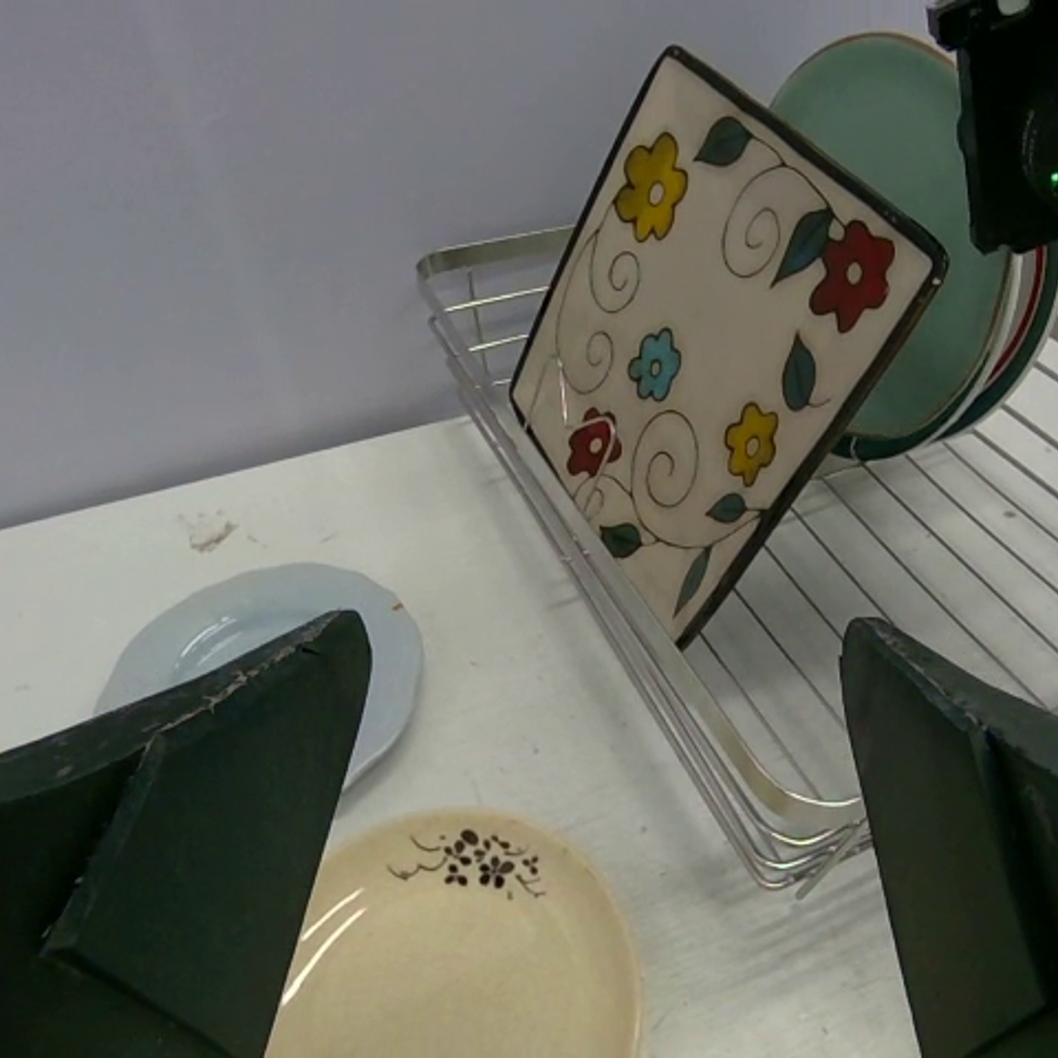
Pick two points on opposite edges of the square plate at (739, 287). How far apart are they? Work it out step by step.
Physical size ~ 20.6 cm
Edge pixels: (573, 497), (817, 151)
Size in pixels = sqrt((817 - 573)**2 + (497 - 151)**2) = 423 px
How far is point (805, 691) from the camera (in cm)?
42.6
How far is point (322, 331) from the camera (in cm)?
51.5
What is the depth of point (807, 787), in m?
0.388
